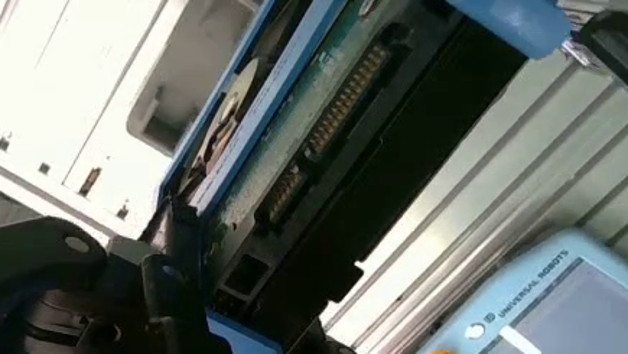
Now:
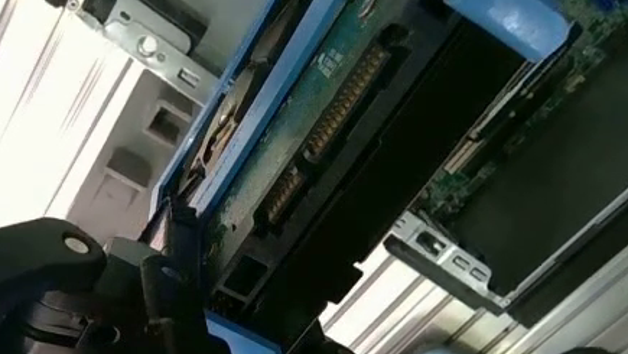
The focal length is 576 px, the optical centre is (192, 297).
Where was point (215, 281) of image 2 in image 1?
moved
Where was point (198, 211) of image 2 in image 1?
moved
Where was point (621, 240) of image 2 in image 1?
out of view
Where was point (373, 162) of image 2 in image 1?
moved
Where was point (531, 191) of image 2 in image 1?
out of view
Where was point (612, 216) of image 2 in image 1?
out of view
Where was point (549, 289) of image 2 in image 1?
out of view
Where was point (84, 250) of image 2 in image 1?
on the gripper
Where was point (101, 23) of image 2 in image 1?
out of view
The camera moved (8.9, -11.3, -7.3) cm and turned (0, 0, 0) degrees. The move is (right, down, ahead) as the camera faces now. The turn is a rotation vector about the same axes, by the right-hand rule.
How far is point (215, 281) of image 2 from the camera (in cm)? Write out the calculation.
Match in image 1: it moved, so can't triangulate
Depth: about 12.8 cm
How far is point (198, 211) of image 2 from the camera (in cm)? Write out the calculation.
Match in image 1: it moved, so can't triangulate
Depth: about 15.5 cm
